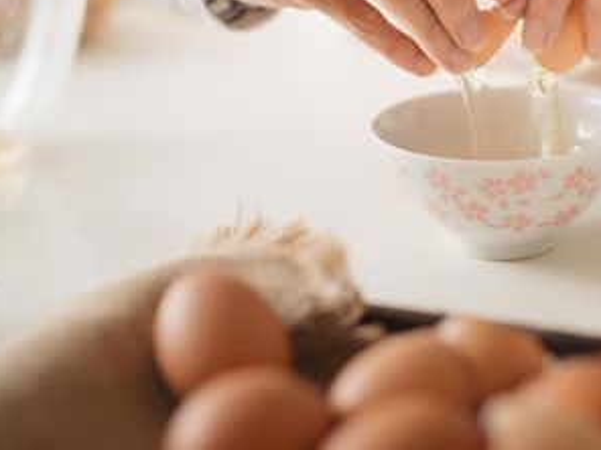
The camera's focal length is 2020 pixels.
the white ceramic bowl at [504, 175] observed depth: 87.7 centimeters.
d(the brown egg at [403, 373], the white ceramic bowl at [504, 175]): 21.5 centimeters.
